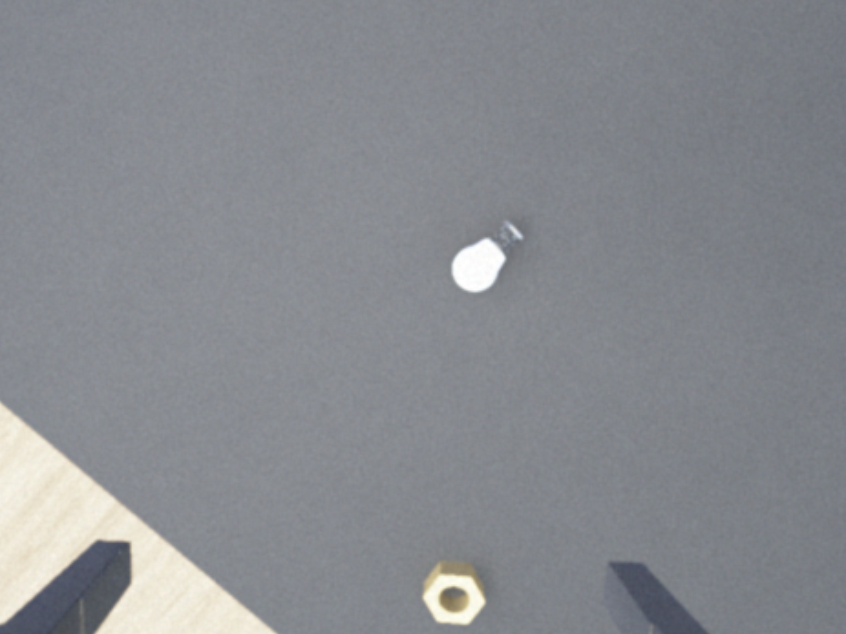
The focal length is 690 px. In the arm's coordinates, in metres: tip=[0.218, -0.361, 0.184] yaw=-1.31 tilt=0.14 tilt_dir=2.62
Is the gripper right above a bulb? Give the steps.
Bulb: pixel (485, 258)
Spot straight below the gripper: (426, 309)
Error right in the picture ≈ 0.029 m
Error up in the picture ≈ 0.033 m
Picture right, in the arm's axes = (cos(yaw), sin(yaw)) = (cos(-1.31), sin(-1.31)) = (0.258, -0.966)
Picture up, in the arm's axes = (-sin(yaw), cos(yaw)) = (0.966, 0.258)
Move = error right · picture right + error up · picture up = 0.029 · (0.258, -0.966) + 0.033 · (0.966, 0.258) = (0.039, -0.019) m
New position = tip + move = (0.218, -0.361) + (0.039, -0.019) = (0.257, -0.380) m
Length of the move = √(0.039² + (-0.019)²) = 0.043 m
Lined up (within 0.02 m)? 0.043 ≥ 0.02, so no
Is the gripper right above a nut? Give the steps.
Nut: pixel (454, 605)
Spot straight below the gripper: (426, 309)
Error right in the picture ≈ 0.030 m
Error up in the picture ≈ -0.188 m
Picture right, in the arm's axes = (cos(yaw), sin(yaw)) = (cos(-1.31), sin(-1.31)) = (0.258, -0.966)
Picture up, in the arm's axes = (-sin(yaw), cos(yaw)) = (0.966, 0.258)
Move = error right · picture right + error up · picture up = 0.030 · (0.258, -0.966) + (-0.188) · (0.966, 0.258) = (-0.174, -0.077) m
New position = tip + move = (0.218, -0.361) + (-0.174, -0.077) = (0.044, -0.438) m
Length of the move = √((-0.174)² + (-0.077)²) = 0.190 m
Lined up (within 0.02 m)? 0.190 ≥ 0.02, so no
